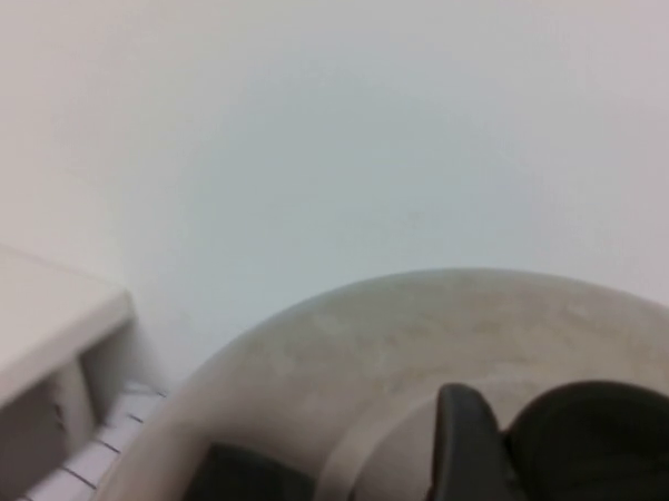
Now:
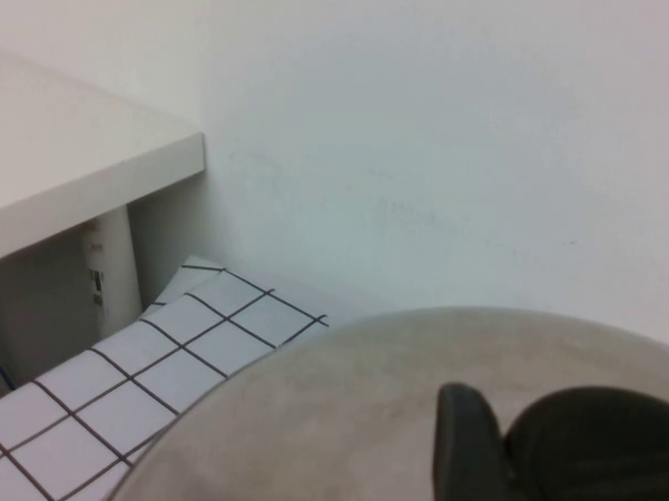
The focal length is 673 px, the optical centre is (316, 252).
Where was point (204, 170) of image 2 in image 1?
[131, 317]
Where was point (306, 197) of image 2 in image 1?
[207, 333]
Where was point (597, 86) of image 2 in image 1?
[361, 262]
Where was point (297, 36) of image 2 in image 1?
[185, 231]
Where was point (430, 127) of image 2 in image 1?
[277, 286]
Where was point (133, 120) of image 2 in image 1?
[75, 289]
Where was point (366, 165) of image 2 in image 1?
[243, 310]
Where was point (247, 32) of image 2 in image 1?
[151, 228]
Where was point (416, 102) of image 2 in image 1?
[266, 271]
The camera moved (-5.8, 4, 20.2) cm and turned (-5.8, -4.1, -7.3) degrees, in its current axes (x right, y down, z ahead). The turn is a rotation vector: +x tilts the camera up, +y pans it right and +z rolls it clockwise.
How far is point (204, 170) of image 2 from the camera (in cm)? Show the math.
Match in image 1: (131, 317)
Lens distortion: small
With the camera's turn undone = (131, 317) rotated by (5.8, 4.1, 7.3) degrees = (180, 228)
Shift in y = 228 - 170 = 58 px
Pixels from centre = 228 - 252 = -24 px
Depth = (focal length · move down - pixels from centre · move ahead) / shift = (673 · 4 - (-24) · 20.2) / 58 = (2692 - (-484.8)) / 58 = 3176.8 / 58 = 54.8 cm
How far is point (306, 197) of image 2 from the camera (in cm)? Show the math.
Match in image 1: (207, 333)
Lens distortion: small
With the camera's turn undone = (207, 333) rotated by (5.8, 4.1, 7.3) degrees = (251, 253)
Shift in y = 253 - 197 = 56 px
Pixels from centre = 253 - 252 = 1 px
Depth = (focal length · move down - pixels from centre · move ahead) / shift = (673 · 4 - 1 · 20.2) / 56 = (2692 - 20.2) / 56 = 2671.8 / 56 = 47.7 cm
